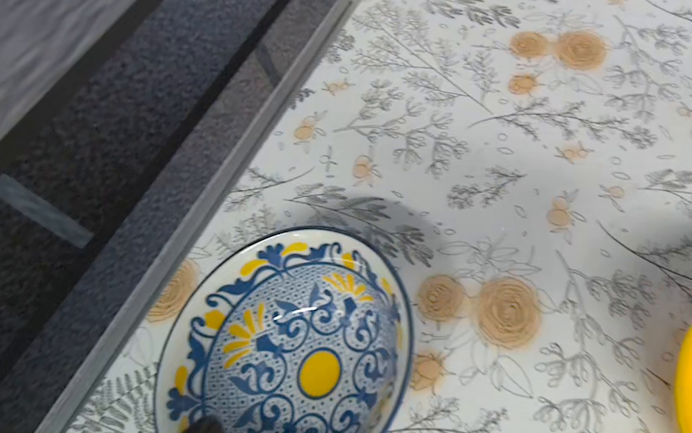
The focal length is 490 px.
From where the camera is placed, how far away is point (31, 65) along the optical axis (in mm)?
294

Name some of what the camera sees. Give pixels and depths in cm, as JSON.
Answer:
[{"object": "blue-patterned bowl", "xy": [285, 375], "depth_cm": 30.2}]

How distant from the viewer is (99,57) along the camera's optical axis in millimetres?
323

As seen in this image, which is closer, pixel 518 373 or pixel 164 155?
pixel 518 373

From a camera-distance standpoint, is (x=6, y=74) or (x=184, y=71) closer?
(x=6, y=74)

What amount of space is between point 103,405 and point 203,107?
19.1cm

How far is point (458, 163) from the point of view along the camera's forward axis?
33.7 cm

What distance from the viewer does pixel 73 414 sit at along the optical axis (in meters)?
0.35

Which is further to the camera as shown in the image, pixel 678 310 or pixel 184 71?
pixel 184 71

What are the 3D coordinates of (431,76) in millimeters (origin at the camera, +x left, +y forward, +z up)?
(-68, 377, 103)

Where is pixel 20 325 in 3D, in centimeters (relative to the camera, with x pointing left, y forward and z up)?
(17.5, 34.1, -5.4)

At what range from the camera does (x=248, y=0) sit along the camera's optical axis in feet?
1.32

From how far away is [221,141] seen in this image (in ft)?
1.42

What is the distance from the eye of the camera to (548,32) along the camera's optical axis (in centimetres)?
36.3

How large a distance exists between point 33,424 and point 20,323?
67 mm

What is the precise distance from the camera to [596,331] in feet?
0.87

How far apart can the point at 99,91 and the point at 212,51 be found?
0.289 feet

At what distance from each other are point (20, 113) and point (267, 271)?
146 mm
